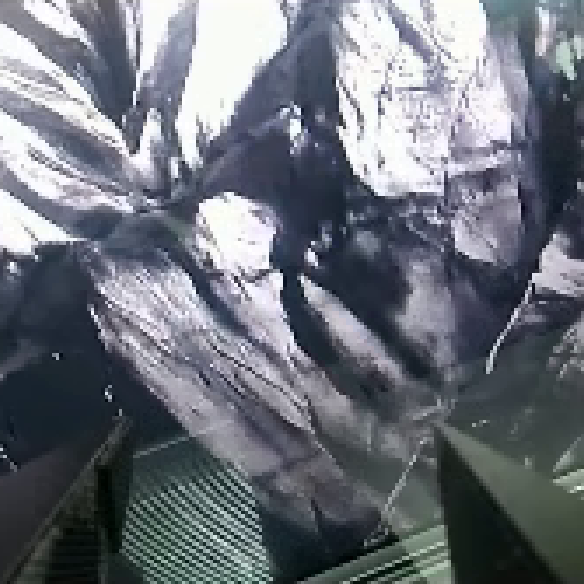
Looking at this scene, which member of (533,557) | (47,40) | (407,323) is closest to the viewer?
(533,557)

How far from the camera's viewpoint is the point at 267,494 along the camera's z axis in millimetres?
343

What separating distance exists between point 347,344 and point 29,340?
0.12 m

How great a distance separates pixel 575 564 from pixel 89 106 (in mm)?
200

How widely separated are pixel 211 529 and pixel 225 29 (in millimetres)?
206

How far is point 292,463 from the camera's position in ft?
1.11

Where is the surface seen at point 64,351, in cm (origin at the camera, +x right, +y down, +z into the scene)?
(-8.2, 2.2, 28.8)

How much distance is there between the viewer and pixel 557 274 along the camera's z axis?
0.34 meters

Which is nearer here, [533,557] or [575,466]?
[533,557]

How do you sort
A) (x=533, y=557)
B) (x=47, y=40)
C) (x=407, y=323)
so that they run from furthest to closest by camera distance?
1. (x=407, y=323)
2. (x=47, y=40)
3. (x=533, y=557)

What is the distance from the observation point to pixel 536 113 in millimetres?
299

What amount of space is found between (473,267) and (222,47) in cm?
13.3

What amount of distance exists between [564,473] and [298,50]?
24.8 cm

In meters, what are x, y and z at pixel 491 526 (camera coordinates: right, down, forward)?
(0.033, 0.039, 0.133)

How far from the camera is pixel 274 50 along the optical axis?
26.0 centimetres

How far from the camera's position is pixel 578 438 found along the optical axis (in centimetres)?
38.4

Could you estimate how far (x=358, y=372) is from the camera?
1.076ft

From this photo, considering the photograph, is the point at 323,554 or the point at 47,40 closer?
the point at 47,40

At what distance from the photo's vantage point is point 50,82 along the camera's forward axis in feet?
0.80

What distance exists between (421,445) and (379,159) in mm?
137

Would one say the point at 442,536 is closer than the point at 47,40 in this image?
No

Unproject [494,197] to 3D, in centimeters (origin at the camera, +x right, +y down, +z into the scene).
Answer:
(7.7, -3.6, 31.0)

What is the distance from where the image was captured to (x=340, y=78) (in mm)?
271
